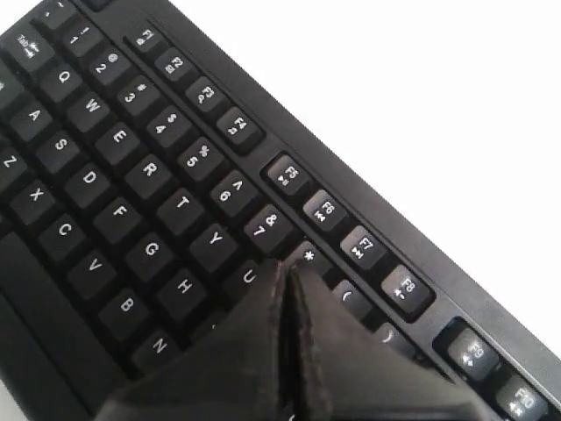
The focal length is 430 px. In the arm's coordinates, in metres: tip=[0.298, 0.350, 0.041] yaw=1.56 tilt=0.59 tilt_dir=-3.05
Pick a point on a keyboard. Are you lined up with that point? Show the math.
Keyboard: at (156, 174)
Spot straight below the gripper: (288, 310)
Error right in the image ≈ -0.052 m
Error up in the image ≈ 0.049 m
Image right, in the arm's axes = (cos(yaw), sin(yaw)) = (cos(1.56), sin(1.56)) = (0.011, 1.000)
Image up, in the arm's axes = (-sin(yaw), cos(yaw)) = (-1.000, 0.011)
Move = error right × image right + error up × image up = -0.052 × (0.011, 1.000) + 0.049 × (-1.000, 0.011) = (-0.050, -0.051) m
New position = tip + move = (0.298, 0.350) + (-0.050, -0.051) = (0.248, 0.299) m
Length of the move = √((-0.050)² + (-0.051)²) = 0.071 m
Lined up (within 0.02 m)? 0.071 ≥ 0.02, so no
